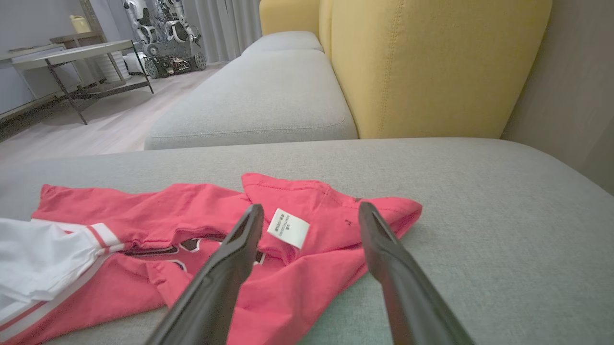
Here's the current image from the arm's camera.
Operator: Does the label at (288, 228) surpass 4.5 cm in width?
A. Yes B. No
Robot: B. No
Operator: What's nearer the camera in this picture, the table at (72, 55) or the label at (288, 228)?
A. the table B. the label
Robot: B. the label
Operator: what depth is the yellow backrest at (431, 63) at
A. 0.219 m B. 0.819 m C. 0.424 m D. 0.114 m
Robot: C. 0.424 m
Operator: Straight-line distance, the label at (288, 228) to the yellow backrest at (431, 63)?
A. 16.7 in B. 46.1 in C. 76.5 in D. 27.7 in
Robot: A. 16.7 in
